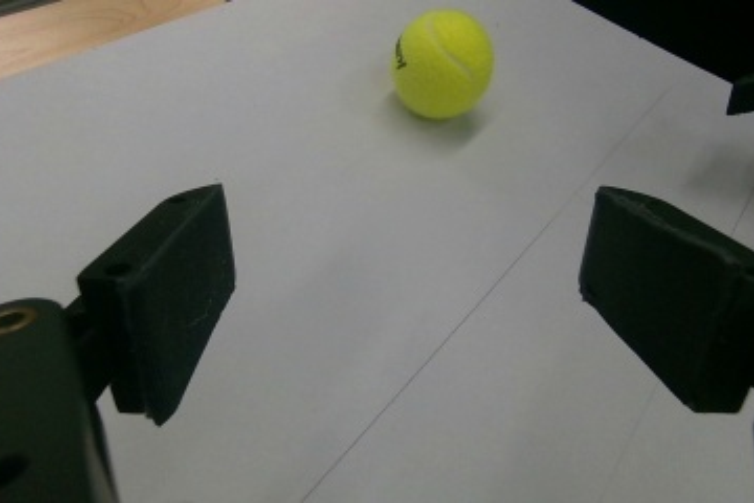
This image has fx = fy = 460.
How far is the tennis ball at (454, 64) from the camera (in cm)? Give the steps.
Actual span ≈ 6.2 cm
Edges: (392, 64), (493, 64)
Span in pixels = 493 − 392 = 101 px
Distance = focal length × actual span / span in pixels = 460 × 6.2 / 101 = 28.2 cm
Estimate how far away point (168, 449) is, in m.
0.176
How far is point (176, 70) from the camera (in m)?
0.304
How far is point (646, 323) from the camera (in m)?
0.085
